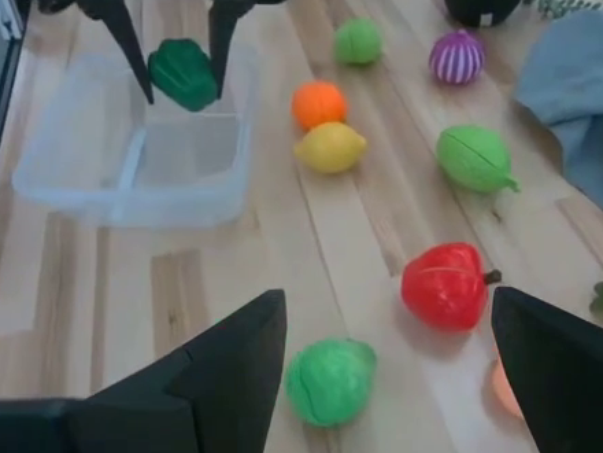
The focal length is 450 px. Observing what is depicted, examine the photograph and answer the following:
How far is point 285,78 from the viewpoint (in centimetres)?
48.5

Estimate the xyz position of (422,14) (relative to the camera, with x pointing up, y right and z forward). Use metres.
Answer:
(0.258, 0.148, 0.528)

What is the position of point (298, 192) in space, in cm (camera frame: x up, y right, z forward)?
(2.9, -0.2, 39.4)

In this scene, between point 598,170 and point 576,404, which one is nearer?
point 576,404

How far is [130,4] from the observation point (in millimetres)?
606

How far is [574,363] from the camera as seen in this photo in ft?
0.23

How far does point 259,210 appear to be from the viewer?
15.27 inches

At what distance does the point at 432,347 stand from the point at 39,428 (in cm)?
29.5

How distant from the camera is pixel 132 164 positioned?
1.420 ft

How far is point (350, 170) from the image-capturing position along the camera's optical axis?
1.316 ft

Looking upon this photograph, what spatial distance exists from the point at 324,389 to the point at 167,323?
139mm

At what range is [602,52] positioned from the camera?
0.38 metres

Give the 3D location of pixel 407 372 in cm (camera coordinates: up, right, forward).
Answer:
(-9.9, 7.2, 29.5)

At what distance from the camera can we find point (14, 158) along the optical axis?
0.46 meters

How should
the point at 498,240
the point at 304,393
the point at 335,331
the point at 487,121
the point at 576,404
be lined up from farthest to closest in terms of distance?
the point at 487,121 → the point at 498,240 → the point at 335,331 → the point at 304,393 → the point at 576,404

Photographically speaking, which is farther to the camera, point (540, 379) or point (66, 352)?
point (66, 352)

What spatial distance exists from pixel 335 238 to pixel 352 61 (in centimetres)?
21.6

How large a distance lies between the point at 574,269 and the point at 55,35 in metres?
0.63

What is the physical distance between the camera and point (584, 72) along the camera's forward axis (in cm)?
37.7

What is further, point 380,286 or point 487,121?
point 487,121

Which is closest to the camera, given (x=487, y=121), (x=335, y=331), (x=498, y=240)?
(x=335, y=331)

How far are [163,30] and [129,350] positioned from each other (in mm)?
404

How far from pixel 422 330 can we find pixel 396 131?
0.20 meters
